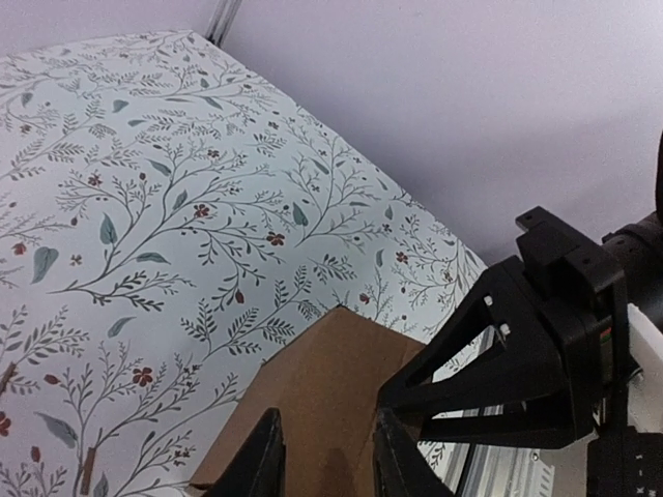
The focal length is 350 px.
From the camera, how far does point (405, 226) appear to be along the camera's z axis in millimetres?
470

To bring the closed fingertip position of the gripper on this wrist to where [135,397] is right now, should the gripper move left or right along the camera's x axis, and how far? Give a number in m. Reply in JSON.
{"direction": "left", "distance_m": 0.123}

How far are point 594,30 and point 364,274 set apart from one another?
1.576 feet

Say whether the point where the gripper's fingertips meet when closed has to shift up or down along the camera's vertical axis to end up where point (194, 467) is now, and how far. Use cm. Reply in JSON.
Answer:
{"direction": "down", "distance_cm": 8.6}

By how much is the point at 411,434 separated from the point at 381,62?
0.539 metres

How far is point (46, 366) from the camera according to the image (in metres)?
0.165

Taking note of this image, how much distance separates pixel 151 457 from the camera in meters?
0.169

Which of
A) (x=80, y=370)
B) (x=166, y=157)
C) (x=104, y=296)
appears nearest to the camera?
(x=80, y=370)

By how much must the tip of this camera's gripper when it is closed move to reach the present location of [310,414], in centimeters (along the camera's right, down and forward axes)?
(-0.8, 1.9, 4.2)

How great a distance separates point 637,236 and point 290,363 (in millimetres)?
170

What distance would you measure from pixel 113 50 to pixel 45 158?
268 millimetres

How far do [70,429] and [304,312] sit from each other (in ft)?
0.672

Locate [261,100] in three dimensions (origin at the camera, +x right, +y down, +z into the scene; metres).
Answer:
(-0.102, -0.215, 0.500)

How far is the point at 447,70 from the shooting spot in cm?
47.7

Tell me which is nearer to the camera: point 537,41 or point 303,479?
point 303,479

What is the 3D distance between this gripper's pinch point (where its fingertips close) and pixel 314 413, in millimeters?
47

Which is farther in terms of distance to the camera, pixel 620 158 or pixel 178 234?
pixel 620 158

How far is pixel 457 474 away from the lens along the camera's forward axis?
0.274 metres

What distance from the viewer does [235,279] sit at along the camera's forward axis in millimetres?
285

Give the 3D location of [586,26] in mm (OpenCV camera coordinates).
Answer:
(368, -309, 344)

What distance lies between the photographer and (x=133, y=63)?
0.405m

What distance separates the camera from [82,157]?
27.3cm

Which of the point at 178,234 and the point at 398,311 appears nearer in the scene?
the point at 178,234

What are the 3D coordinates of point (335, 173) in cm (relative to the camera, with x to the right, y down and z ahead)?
(0.9, -9.3, 46.4)

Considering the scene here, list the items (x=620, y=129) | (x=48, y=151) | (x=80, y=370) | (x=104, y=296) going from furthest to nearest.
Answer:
(x=620, y=129)
(x=48, y=151)
(x=104, y=296)
(x=80, y=370)

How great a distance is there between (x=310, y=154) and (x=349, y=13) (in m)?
0.269

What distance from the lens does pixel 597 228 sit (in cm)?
47.2
